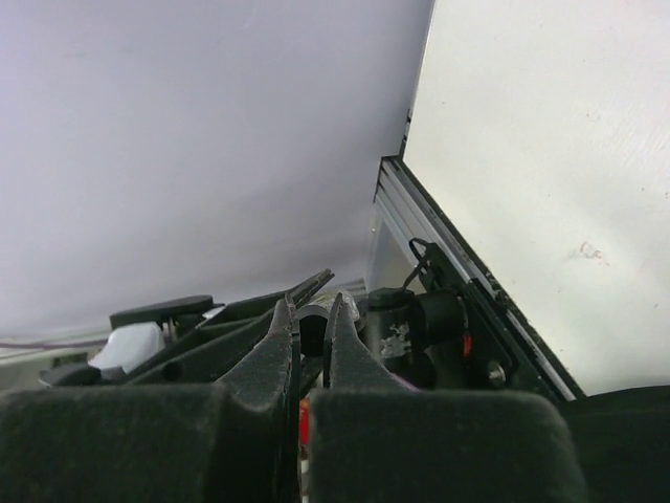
Q: Can you measure pixel (130,180) to pixel (154,87)?
[A] 140 mm
[B] 307 mm
[C] 64 mm
[D] 674 mm
A: A
Q: Depth of pixel (354,361) from the viewer?
[A] 42 mm
[B] 90 mm
A: B
Q: Estimate depth: pixel (232,136).
[A] 899 mm
[B] 2188 mm
[C] 576 mm
[D] 1402 mm
A: C
Q: How far off is pixel (118,66) from whoever took this picture?
[A] 1506 mm
[B] 846 mm
[C] 475 mm
A: C
Q: How far back from the lens is pixel (376,51)?
[A] 326 mm
[B] 935 mm
[C] 552 mm
A: C
